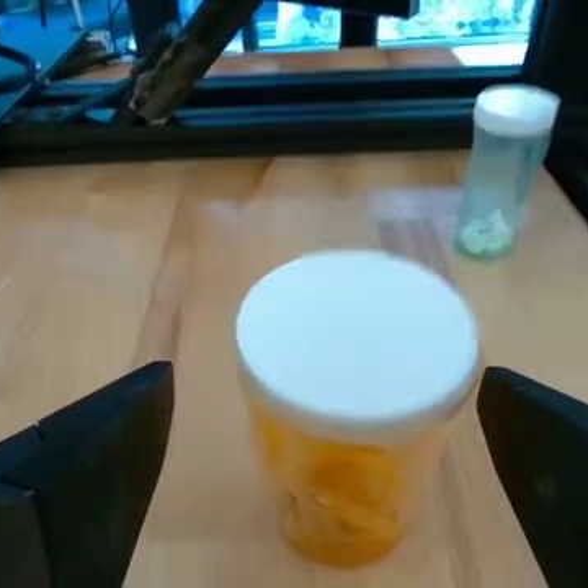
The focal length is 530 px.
If the teal bottle located at (503, 169) gets towed away from the middle of the image, which side goes last, right or left?
Answer: left
If you ran np.fliplr on the photo, which side would the teal bottle located at (503, 169) appear on, right or left?
Answer: left
If the image is covered over from the bottom upward, is the teal bottle located at (503, 169) hidden before the white cap located at (356, 410)?
Answer: no
